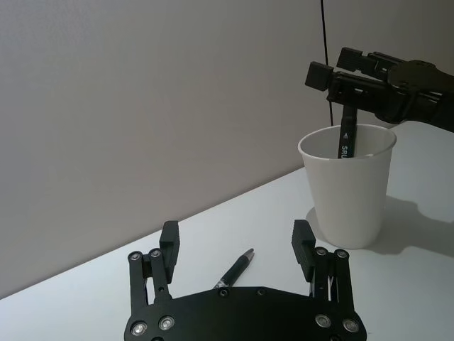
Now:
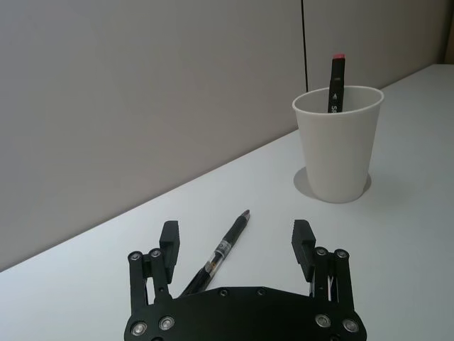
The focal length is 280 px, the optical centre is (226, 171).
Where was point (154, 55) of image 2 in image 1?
[169, 93]
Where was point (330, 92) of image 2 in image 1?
[341, 131]
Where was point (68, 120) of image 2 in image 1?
[88, 154]
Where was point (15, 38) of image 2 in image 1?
[44, 85]
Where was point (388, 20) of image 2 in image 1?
[425, 44]
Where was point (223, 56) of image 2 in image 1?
[238, 90]
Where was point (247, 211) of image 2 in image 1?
[251, 250]
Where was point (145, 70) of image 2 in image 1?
[160, 107]
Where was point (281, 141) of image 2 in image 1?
[302, 172]
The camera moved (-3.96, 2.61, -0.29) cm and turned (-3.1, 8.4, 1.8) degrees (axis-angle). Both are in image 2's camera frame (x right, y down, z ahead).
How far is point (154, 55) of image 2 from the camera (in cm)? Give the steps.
Match in image 1: (169, 93)
Lens distortion: small
Corrected for the turn = (169, 93) rotated by (3.1, -8.4, -1.8) degrees = (120, 75)
Parallax in x = 120 - 154 = -34 px
Pixels from centre = 120 - 226 = -106 px
Depth = (focal length · move right - pixels from centre · move ahead) / parallax = (280 · (-3.96) - (-106) · (-0.29)) / (-34) = (-1108.8 - 30.74) / (-34) = -1139.54 / (-34) = 33.5 cm
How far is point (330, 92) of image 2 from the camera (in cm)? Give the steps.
Match in image 1: (341, 131)
Lens distortion: small
Corrected for the turn = (341, 131) rotated by (3.1, -8.4, -1.8) degrees = (295, 115)
Parallax in x = 295 - 330 = -35 px
Pixels from centre = 295 - 226 = 69 px
Depth = (focal length · move right - pixels from centre · move ahead) / parallax = (280 · (-3.96) - 69 · (-0.29)) / (-35) = (-1108.8 - (-20.01)) / (-35) = -1088.79 / (-35) = 31.1 cm
